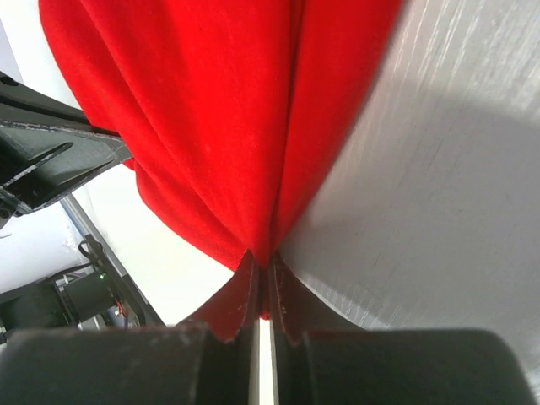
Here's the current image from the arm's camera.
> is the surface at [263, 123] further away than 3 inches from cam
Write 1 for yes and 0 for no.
1
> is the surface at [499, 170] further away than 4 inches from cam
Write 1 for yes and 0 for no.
0
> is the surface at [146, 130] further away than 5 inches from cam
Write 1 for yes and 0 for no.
1
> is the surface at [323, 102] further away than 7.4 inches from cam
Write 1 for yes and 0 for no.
0
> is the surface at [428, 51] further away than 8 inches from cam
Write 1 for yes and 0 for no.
0
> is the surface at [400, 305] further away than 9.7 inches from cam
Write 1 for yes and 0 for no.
0
